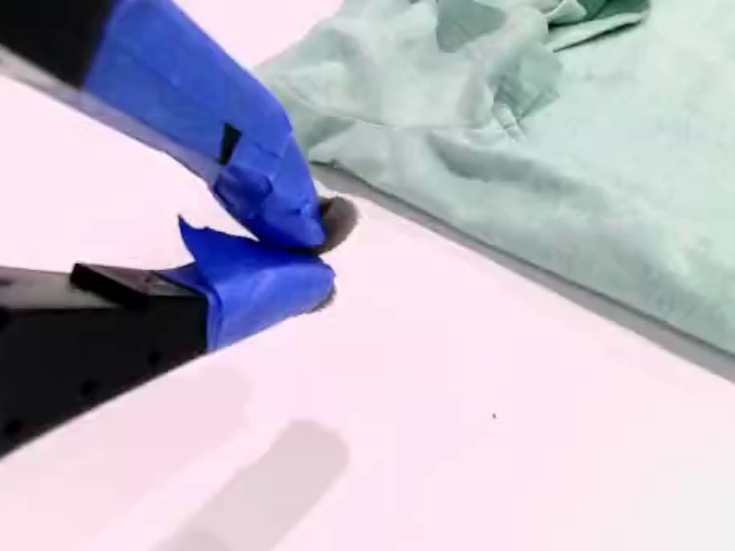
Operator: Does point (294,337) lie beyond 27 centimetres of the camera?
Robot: No
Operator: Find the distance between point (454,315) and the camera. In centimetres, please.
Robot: It's about 16.4 centimetres away.
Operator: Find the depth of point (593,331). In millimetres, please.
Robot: It's about 152 millimetres away.
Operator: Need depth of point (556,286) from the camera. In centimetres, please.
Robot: Looks like 16.4 centimetres.
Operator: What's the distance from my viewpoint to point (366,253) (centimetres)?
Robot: I'd say 18.6 centimetres.
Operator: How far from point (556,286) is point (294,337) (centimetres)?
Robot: Close to 6.5 centimetres.
